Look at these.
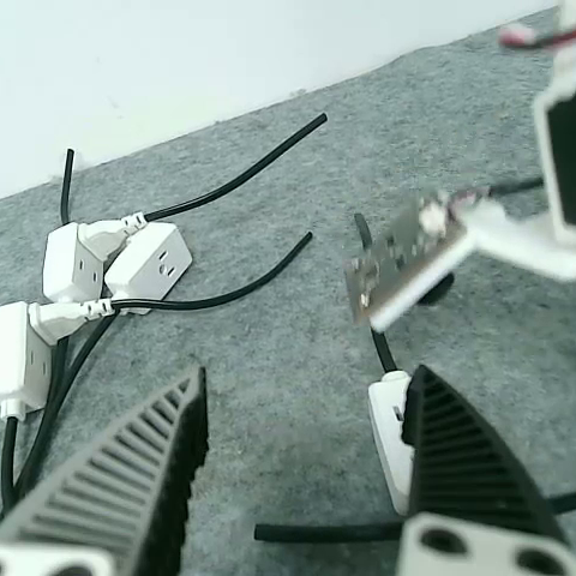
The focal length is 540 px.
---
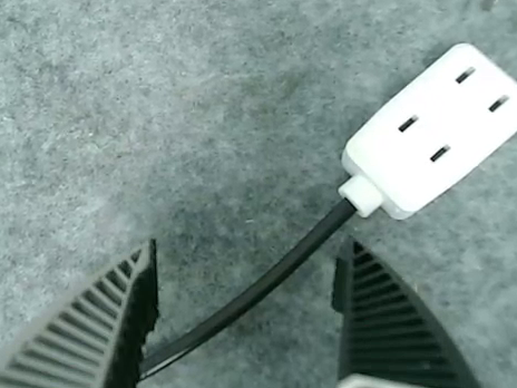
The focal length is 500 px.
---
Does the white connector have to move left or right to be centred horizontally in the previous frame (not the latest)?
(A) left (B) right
(B) right
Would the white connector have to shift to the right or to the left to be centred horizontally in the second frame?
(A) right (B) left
(B) left
